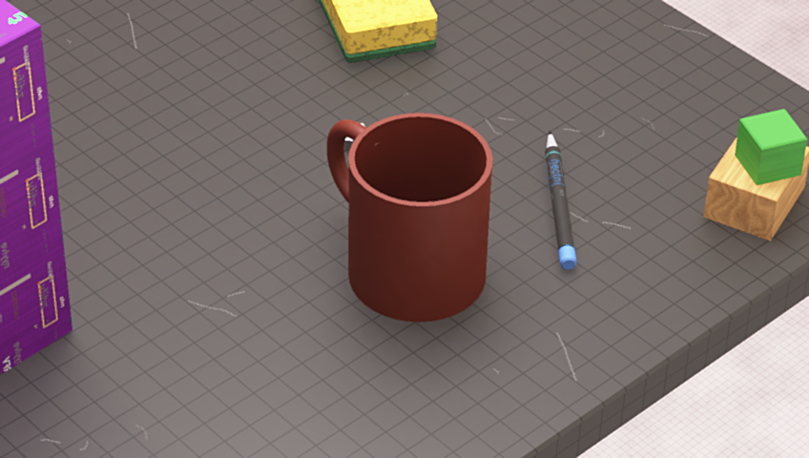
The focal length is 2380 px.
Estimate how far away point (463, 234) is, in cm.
124.8
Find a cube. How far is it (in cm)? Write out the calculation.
Position in the image: (770, 147)
Edges: (763, 113), (778, 179)
Size in the image = sqrt((778 - 763)**2 + (179 - 113)**2) = 68 px
Actual size ~ 3.8 cm
Distance from the camera = focal length * actual size / size in the image = 2380 * 3.8 / 68 = 133.0 cm
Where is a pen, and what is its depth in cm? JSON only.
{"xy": [560, 204], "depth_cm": 134.0}
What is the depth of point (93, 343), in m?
1.26
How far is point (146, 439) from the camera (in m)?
1.21
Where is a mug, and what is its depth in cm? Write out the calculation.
Position in the image: (409, 238)
Edges: (405, 113), (425, 321)
Size in the image = sqrt((425 - 405)**2 + (321 - 113)**2) = 209 px
Actual size ~ 11.2 cm
Distance from the camera = focal length * actual size / size in the image = 2380 * 11.2 / 209 = 127.5 cm
